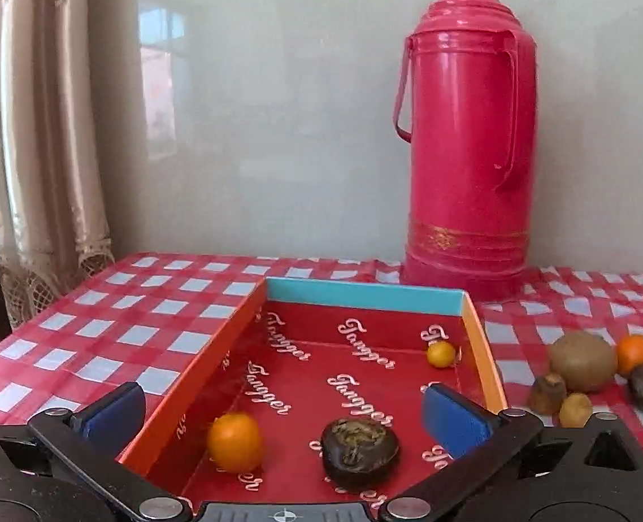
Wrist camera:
**Question:** Which of the spot at pixel (217, 285) and the spot at pixel (190, 171) is at the front, depth-wise?
**Answer:** The spot at pixel (217, 285).

**Question:** Which is closer: the spot at pixel (283, 273), the spot at pixel (142, 456)?
**Answer:** The spot at pixel (142, 456).

**Question:** Is the spot at pixel (270, 397) nearer the camera than the spot at pixel (393, 261) is? (Y/N)
**Answer:** Y.

**Question:** For the log: distance between the spot at pixel (345, 166) and the spot at pixel (270, 397)? (Unit: meters)
**Answer:** Roughly 0.364 meters.

